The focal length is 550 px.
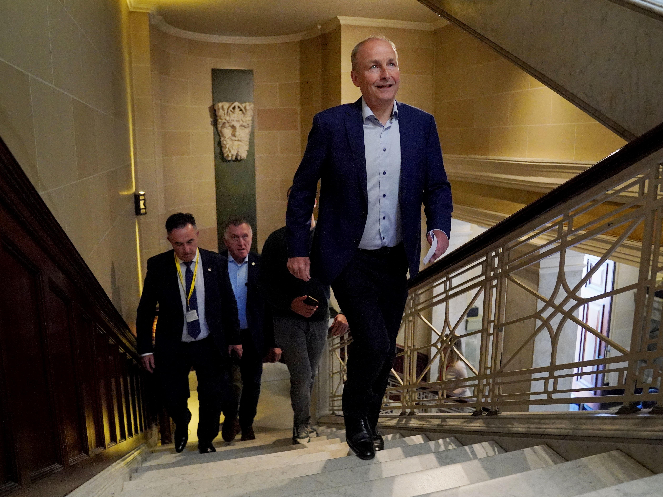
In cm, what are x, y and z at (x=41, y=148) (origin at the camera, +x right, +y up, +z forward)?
(-104, 36, 201)

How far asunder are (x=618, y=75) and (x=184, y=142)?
6.91 meters

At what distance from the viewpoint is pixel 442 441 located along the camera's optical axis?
8.31 feet

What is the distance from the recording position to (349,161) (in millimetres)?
1905

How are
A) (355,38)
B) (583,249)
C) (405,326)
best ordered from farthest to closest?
(355,38), (583,249), (405,326)

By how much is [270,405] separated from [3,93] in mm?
4296

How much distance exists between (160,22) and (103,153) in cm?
461

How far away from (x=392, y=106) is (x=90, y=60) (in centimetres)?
207

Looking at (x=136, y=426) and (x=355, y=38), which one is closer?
(x=136, y=426)

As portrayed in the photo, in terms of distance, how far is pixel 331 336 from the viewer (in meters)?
3.55

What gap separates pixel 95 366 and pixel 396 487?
4.39ft

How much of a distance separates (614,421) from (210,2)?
20.4 feet

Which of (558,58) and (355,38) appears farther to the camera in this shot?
(355,38)

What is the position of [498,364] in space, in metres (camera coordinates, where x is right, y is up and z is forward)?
(0.78, -0.55, 2.59)

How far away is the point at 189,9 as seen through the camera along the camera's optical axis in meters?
6.82

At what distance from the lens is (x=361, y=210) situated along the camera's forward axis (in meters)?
1.92

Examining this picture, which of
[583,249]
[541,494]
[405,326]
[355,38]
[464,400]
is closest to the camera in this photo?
[541,494]

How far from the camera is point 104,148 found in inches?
141

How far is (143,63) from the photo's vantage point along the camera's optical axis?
6.70 meters

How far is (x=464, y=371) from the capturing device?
5783 mm

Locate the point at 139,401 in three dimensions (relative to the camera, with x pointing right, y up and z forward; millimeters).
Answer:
(-1267, -1012, 3689)

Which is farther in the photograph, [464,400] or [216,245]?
[216,245]

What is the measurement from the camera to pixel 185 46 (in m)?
7.99
